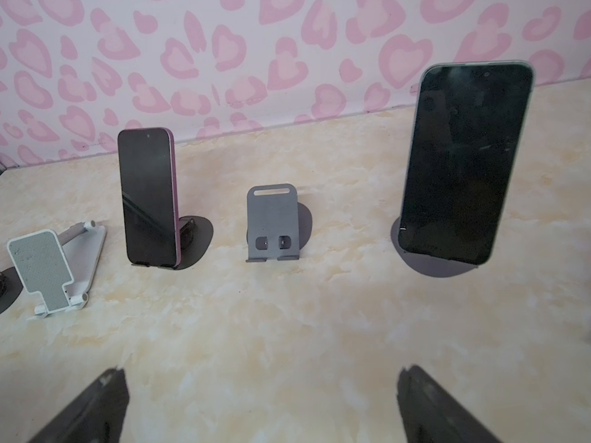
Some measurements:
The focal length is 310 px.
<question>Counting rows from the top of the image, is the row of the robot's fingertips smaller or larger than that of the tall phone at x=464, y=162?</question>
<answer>Larger.</answer>
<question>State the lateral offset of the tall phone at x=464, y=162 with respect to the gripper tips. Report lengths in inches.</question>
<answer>6.4 inches right.</answer>
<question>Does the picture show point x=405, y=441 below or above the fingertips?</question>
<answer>Below.</answer>
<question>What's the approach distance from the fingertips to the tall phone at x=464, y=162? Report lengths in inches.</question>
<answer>~6.5 inches.</answer>
